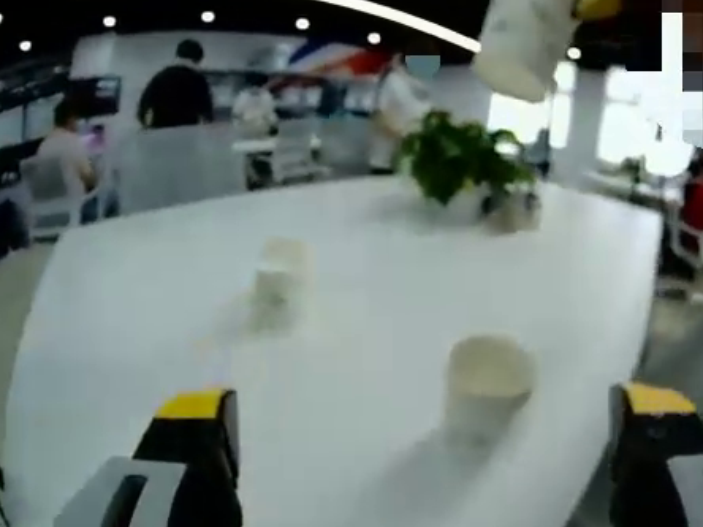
1. The potted plant at pixel (464, 160) vs the spot at (434, 352): how much deeper into the scene is the first? Answer in centimeters.
38.1
2. I'd like the distance from the camera to the spot at (363, 326). Answer in centimeters.
45.3
3. If I'm looking through this camera, how far away is the spot at (304, 341)? Answer in centimeters.
42.1
4. Compare the depth of the spot at (268, 252) and the spot at (262, 147); which is closer to the camera?
spot at (268, 252)
